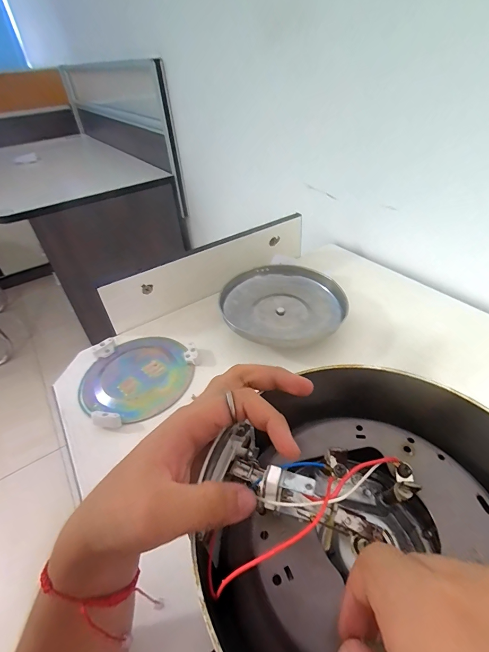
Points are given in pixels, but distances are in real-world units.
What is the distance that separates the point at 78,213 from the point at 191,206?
401mm

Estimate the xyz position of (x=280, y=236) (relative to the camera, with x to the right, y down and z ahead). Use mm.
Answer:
(68, -170, 617)

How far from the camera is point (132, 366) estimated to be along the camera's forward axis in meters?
0.464

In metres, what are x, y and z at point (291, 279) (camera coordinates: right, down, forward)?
(0.079, -0.078, 0.543)

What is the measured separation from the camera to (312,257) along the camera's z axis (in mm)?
675

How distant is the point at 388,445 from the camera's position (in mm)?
238

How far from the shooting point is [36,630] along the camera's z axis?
198 millimetres

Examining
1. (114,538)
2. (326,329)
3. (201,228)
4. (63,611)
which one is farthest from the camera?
(201,228)

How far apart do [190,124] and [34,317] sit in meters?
1.304

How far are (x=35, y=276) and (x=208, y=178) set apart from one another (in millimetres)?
1428

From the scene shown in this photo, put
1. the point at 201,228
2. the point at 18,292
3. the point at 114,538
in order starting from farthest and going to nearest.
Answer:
1. the point at 18,292
2. the point at 201,228
3. the point at 114,538

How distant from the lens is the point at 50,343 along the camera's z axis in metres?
1.679

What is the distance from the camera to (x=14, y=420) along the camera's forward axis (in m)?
1.541

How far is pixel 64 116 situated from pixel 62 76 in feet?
1.162

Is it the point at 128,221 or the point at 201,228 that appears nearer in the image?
the point at 128,221

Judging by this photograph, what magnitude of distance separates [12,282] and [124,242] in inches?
46.00

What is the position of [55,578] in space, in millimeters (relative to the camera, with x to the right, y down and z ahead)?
(-114, 153, 197)

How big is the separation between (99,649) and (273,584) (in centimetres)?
12.1

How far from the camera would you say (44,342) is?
1677 millimetres

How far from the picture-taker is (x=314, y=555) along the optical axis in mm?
188

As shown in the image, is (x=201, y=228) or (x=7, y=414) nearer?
(x=201, y=228)

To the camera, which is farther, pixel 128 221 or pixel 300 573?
pixel 128 221

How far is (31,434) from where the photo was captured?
1623 mm
